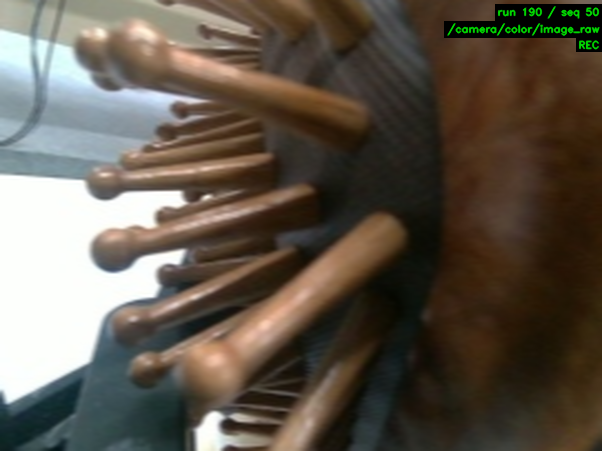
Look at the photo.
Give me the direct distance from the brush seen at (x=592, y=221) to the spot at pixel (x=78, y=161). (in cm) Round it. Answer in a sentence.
The spot at pixel (x=78, y=161) lies at a distance from the brush seen at (x=592, y=221) of about 158 cm.
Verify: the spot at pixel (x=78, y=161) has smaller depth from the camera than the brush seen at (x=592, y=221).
Nope
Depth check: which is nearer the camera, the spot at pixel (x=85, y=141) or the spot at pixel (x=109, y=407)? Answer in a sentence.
Measured from the camera, the closer of the spot at pixel (x=85, y=141) and the spot at pixel (x=109, y=407) is the spot at pixel (x=109, y=407).
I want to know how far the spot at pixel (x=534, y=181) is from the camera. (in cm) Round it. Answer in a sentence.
Looking through the camera, the spot at pixel (x=534, y=181) is about 5 cm away.
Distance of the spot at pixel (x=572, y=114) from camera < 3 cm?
Nope
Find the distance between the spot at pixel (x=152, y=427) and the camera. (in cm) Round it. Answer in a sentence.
The distance between the lens and the spot at pixel (x=152, y=427) is 6 cm.
